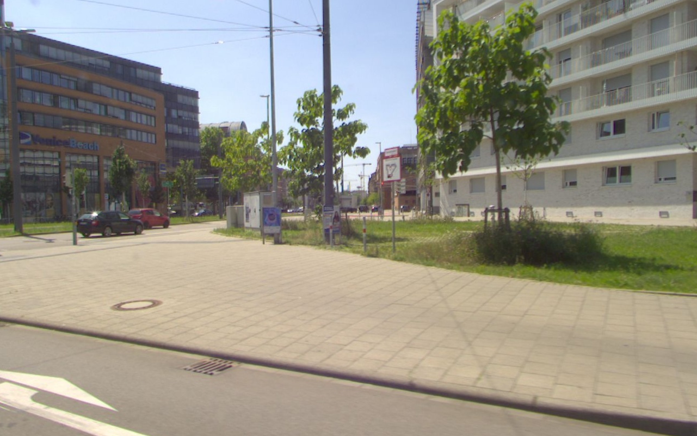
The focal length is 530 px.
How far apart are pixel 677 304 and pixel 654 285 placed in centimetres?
116

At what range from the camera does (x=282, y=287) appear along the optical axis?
9378mm

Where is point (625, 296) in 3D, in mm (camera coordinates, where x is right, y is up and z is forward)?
(4014, -1111, 8184)

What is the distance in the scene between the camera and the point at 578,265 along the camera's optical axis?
12.0 metres

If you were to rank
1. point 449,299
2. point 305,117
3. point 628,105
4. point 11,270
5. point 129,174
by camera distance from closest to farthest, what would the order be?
point 449,299 < point 11,270 < point 305,117 < point 628,105 < point 129,174

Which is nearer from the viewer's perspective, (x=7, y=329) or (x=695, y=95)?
(x=7, y=329)

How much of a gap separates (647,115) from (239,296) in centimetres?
3452

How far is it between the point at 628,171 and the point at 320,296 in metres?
38.7

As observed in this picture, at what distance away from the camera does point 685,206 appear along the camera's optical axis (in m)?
33.9

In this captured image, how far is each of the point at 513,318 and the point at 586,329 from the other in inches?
32.8

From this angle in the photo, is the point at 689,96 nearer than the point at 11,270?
No

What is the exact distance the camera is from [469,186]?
52468 mm

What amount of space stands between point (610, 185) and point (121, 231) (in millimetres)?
32538

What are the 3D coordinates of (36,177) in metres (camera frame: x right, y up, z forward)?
(-46.18, 5.78, 75.15)

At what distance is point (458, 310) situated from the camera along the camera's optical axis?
7.41 metres

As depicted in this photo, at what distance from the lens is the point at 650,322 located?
6712 millimetres

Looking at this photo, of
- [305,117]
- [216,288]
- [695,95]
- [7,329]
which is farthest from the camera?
[695,95]

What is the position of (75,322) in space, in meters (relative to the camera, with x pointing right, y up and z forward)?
(-3.77, -1.39, 7.06)

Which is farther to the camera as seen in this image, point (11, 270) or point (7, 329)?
point (11, 270)

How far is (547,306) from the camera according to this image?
25.2 ft

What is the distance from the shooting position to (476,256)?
39.4 ft

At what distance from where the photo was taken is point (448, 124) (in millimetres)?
14048

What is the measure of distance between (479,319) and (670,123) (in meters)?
33.0
